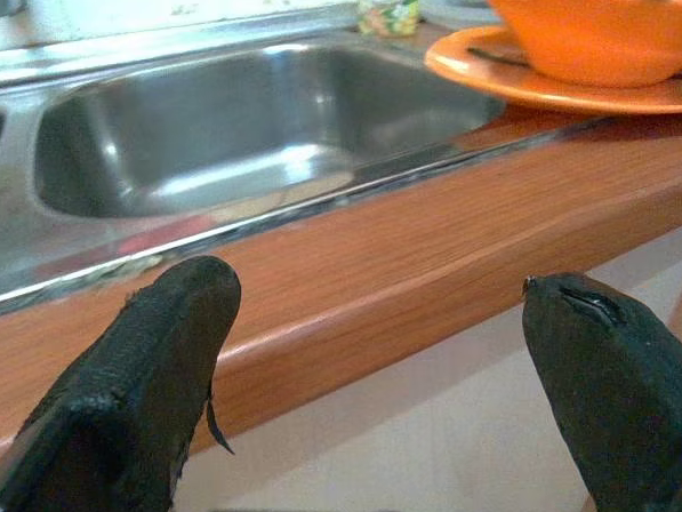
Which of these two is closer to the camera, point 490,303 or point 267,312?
point 267,312

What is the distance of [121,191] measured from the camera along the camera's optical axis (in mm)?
507

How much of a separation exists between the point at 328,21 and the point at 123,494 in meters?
0.669

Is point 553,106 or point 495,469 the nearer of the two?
point 553,106

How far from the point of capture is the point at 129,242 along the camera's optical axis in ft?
0.644

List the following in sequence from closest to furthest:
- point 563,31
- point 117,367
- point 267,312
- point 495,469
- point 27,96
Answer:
1. point 117,367
2. point 267,312
3. point 563,31
4. point 495,469
5. point 27,96

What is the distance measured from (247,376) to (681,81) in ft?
1.100

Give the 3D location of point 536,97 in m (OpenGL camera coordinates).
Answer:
(0.108, 0.088, -0.254)

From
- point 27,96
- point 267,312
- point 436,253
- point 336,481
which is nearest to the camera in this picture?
point 267,312

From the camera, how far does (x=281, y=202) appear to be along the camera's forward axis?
21.6 cm

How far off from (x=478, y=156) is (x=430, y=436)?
0.159 m

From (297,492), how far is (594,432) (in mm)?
184

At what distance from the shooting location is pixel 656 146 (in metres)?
0.251

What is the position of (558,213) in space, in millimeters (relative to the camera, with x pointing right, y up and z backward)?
(95, 19, -202)

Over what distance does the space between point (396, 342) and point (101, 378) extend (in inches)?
4.84

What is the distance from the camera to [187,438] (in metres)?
0.078

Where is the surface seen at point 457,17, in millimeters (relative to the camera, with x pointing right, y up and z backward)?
(146, 299, -575)

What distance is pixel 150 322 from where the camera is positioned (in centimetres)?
7.0

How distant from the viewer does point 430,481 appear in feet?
0.985

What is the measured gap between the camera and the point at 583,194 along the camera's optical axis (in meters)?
0.214

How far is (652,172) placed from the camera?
229 millimetres

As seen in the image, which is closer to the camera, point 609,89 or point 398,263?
point 398,263

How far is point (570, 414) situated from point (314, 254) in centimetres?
12.1
